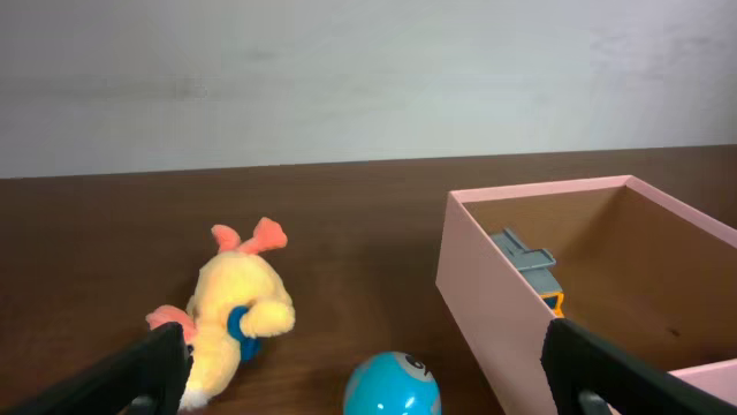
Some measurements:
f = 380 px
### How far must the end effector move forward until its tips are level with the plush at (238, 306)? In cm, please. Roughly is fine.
14

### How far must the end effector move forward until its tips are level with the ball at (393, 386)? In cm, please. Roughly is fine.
7

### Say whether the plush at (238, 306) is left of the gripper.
Yes.

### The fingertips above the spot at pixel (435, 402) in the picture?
Yes.

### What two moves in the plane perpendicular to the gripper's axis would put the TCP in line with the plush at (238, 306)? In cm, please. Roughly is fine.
9 to the left; 11 down

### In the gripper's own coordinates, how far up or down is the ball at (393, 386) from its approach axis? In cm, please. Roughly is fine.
11 down

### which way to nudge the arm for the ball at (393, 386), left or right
right

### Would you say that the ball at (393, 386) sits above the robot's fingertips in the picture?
No.

